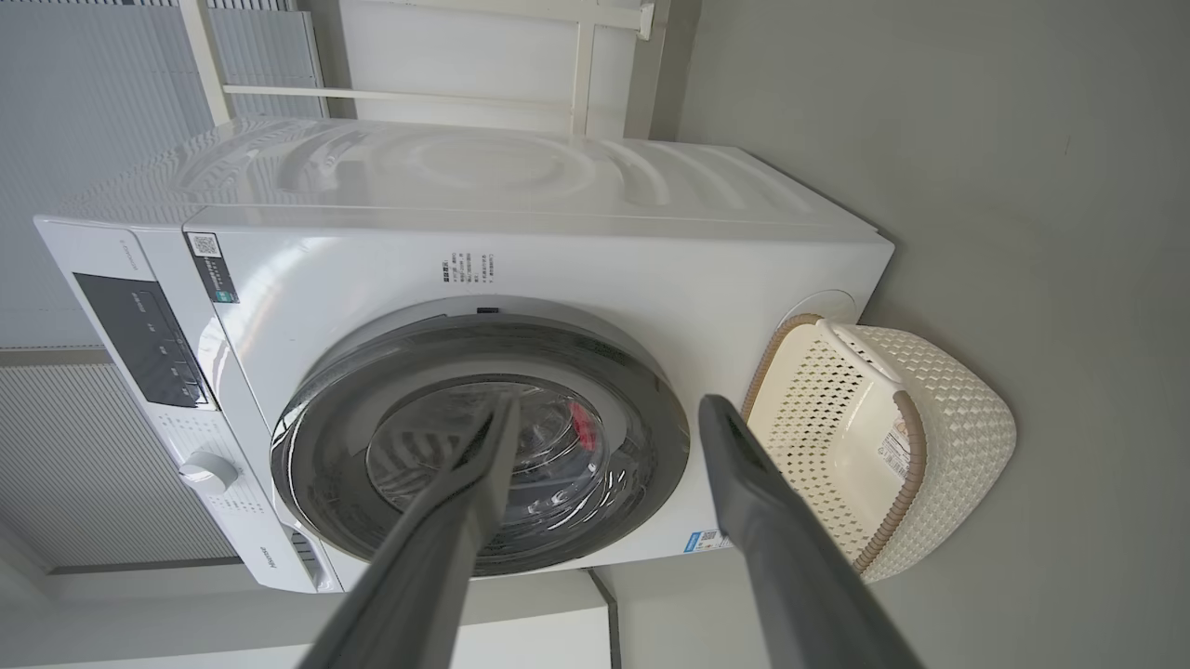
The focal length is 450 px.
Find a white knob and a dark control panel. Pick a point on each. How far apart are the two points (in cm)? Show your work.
White knob: pixel (205, 473), depth ≈ 51.9 cm
Dark control panel: pixel (138, 338), depth ≈ 42.2 cm
Offset in the image plane ≈ 15.2 cm
Depth offset = 51.9 - 42.2 = 9.7 cm
Distance = √(offset in the image plane² + depth offset²) = √(15.2² + 9.7²) = 18.0 cm
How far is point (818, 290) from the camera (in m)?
0.52
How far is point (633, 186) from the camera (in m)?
0.59
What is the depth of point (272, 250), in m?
0.39
